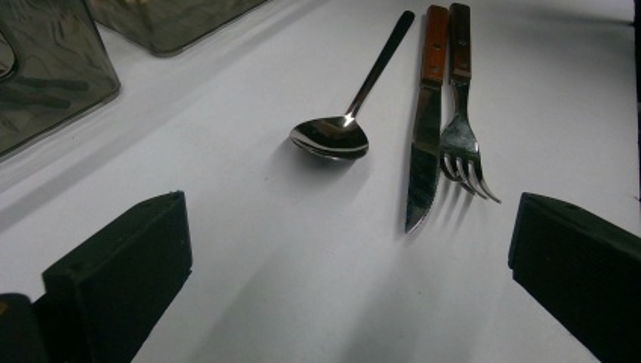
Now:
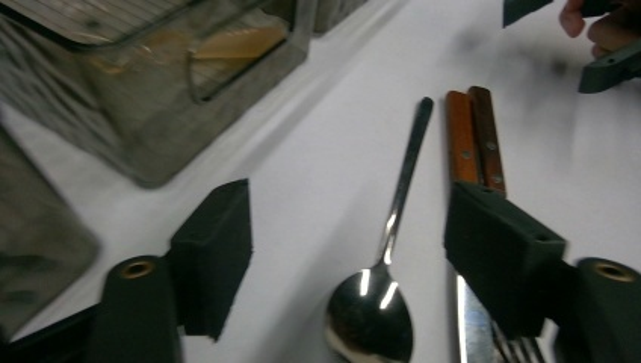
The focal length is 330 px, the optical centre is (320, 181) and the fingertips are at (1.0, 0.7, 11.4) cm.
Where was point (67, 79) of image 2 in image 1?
out of view
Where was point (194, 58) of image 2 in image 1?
out of view
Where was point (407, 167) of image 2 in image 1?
[384, 55]
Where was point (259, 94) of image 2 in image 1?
[258, 2]
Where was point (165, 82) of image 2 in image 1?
out of view
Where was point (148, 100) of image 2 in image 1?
out of view
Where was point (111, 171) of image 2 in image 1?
[132, 45]
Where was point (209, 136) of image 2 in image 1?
[212, 27]
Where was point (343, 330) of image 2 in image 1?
[309, 134]
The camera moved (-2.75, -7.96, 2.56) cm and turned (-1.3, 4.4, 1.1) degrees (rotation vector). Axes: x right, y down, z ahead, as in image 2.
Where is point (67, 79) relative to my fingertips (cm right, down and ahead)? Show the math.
In image 1: out of view, so can't triangulate
Estimated depth ≈ 11.1 cm
Right of the camera = (x - centre x) × depth / focal length = (67 - 320) × 11.1 / 330 = -8.5 cm
Down from the camera = (y - centre y) × depth / focal length = (79 - 181) × 11.1 / 330 = -3.4 cm
From the fingertips = (right, down, depth) - fingertips = (-8.5, -3.4, 11.1) - (1.0, 0.7, 11.4) = (-9.5, -4.1, -0.3) cm
Would closing now pinch that exact spot? no
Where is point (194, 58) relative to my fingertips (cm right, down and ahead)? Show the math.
In image 1: out of view, so can't triangulate
Estimated depth ≈ 13.3 cm
Right of the camera = (x - centre x) × depth / focal length = (194 - 320) × 13.3 / 330 = -5.1 cm
Down from the camera = (y - centre y) × depth / focal length = (58 - 181) × 13.3 / 330 = -5.0 cm
From the fingertips = (right, down, depth) - fingertips = (-5.1, -5.0, 13.3) - (1.0, 0.7, 11.4) = (-6.1, -5.7, 1.9) cm
Would closing now pinch that exact spot? no
